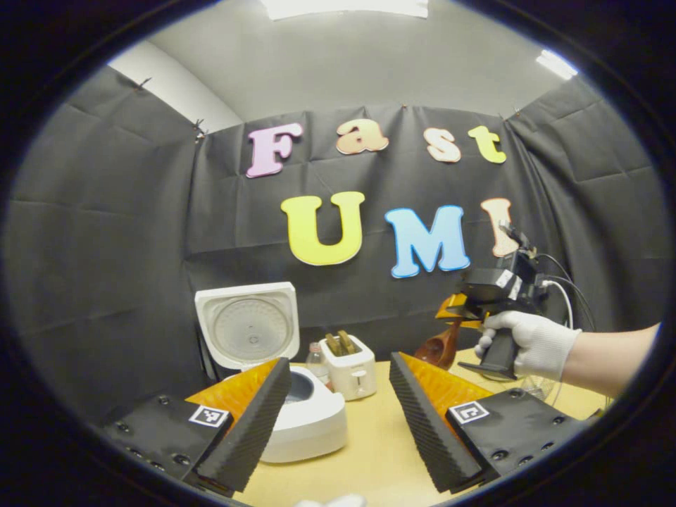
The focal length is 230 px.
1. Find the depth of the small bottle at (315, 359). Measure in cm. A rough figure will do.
Somewhere near 57 cm.
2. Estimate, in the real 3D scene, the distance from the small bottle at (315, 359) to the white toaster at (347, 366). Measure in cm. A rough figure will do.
Looks like 10 cm.
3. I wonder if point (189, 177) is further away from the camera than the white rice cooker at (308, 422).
Yes
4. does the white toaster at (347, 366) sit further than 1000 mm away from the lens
No
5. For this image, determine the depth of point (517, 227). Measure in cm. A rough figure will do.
Looks like 87 cm.
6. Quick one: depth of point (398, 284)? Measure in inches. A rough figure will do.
Looks like 36 in.
